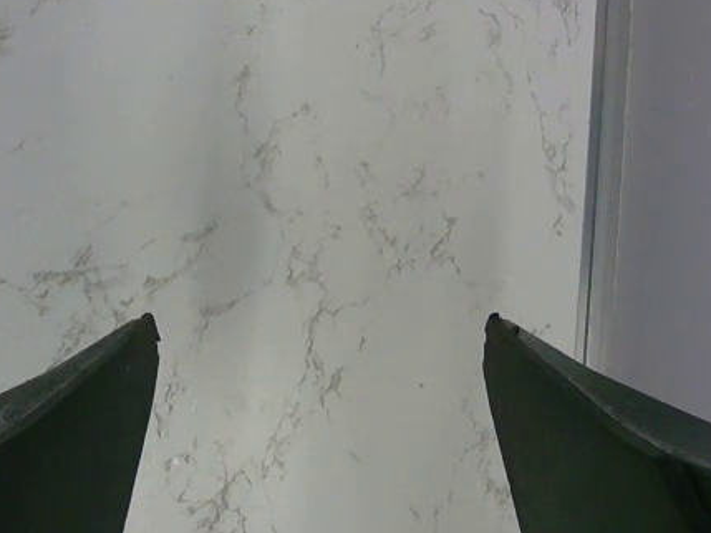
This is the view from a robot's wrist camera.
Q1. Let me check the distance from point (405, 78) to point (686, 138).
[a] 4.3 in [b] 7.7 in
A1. [b]

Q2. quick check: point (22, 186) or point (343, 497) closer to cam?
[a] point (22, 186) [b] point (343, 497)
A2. [a]

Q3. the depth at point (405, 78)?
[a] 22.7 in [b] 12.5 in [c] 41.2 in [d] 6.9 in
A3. [b]

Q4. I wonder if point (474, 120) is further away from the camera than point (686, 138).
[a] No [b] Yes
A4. [a]

